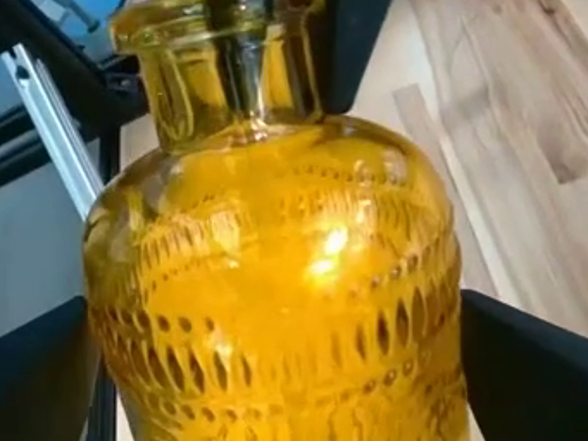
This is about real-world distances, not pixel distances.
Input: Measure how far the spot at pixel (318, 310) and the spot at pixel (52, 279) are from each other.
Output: 174.8 cm.
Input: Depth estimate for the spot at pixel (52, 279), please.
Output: 164.8 cm.
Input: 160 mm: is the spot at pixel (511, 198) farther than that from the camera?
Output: Yep.
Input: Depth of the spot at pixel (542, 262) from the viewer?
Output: 27.8 cm.
